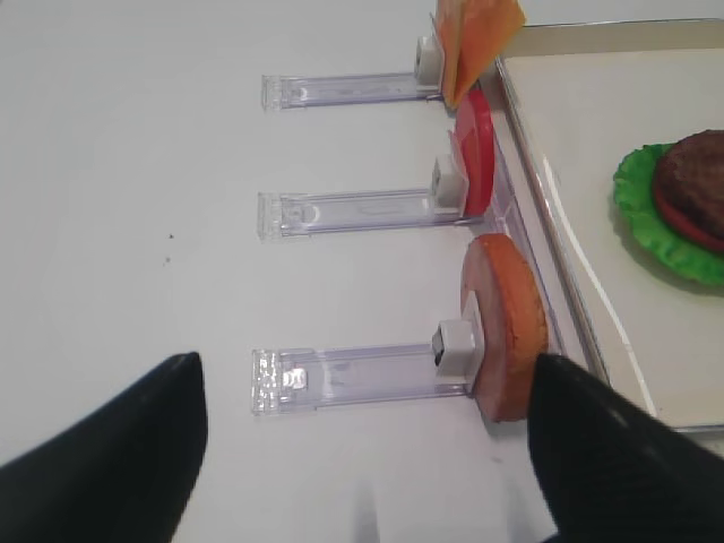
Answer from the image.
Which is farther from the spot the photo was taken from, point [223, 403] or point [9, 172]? Point [9, 172].
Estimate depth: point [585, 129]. 45.1 cm.
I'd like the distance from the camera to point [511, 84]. 48.6 cm.
